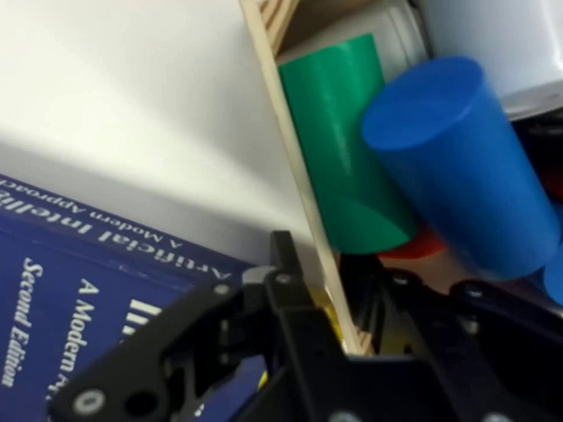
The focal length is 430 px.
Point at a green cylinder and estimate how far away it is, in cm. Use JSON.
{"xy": [333, 80], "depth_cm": 11.8}
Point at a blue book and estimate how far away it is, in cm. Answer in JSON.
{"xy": [12, 279], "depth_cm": 16.8}
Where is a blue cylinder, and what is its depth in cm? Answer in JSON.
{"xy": [440, 135], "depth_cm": 10.1}
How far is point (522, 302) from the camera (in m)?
0.115
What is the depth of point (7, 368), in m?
0.181
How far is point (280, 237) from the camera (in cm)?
15.8
